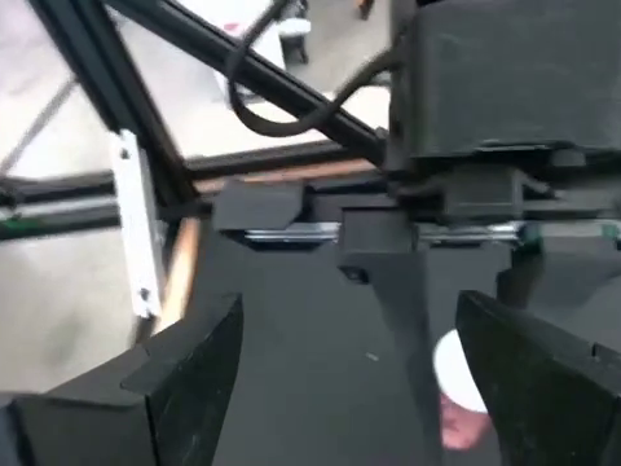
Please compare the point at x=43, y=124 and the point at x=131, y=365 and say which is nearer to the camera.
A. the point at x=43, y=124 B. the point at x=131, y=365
B
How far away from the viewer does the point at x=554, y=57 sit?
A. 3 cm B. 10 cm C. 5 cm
B
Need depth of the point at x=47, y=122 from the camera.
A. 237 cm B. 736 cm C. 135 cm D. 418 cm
A
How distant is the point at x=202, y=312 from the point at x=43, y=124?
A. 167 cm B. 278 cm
B
